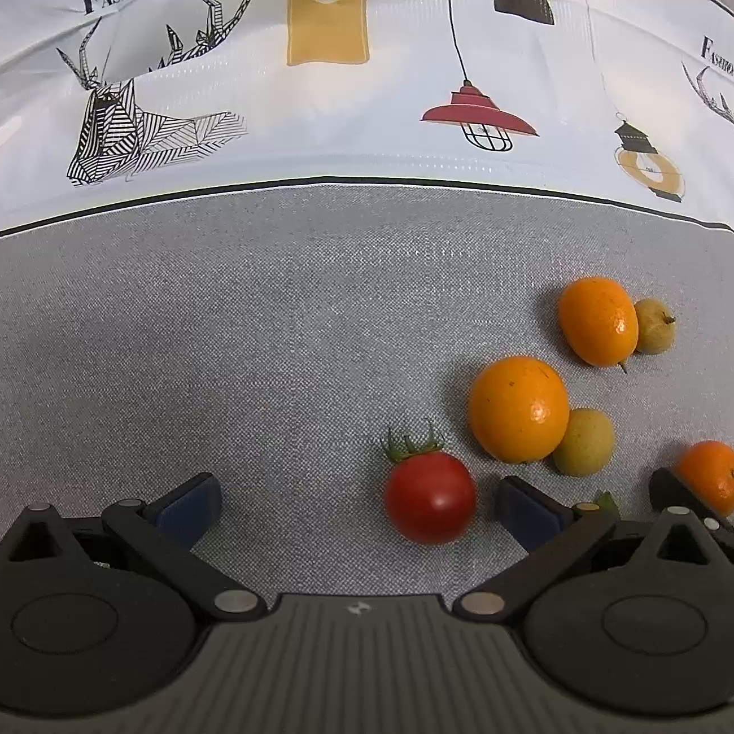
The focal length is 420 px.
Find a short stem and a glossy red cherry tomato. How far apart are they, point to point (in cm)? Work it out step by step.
Short stem: at (624, 366), depth ≈ 16.2 cm
Glossy red cherry tomato: at (428, 497), depth ≈ 12.8 cm
Offset across the image ≈ 10.5 cm
Depth offset = 16.2 - 12.8 = 3.4 cm
Straight-line distance = √(offset across the image² + depth offset²) = √(10.5² + 3.4²) = 11.0 cm
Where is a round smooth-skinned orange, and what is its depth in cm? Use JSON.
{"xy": [519, 425], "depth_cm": 13.4}
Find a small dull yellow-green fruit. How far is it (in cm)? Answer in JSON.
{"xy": [584, 442], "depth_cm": 14.1}
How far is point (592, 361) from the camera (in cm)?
16.1
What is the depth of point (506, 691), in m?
0.040
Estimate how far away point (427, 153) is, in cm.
21.4
